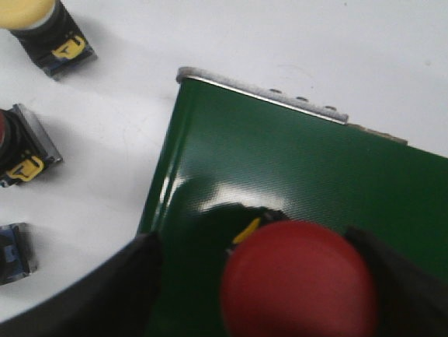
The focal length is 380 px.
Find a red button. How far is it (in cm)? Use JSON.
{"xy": [299, 293], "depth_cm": 9.6}
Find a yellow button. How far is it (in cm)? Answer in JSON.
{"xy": [18, 13], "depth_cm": 15.8}
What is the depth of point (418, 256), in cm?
18.3
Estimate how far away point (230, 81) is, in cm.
17.4
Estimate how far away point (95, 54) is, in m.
0.230
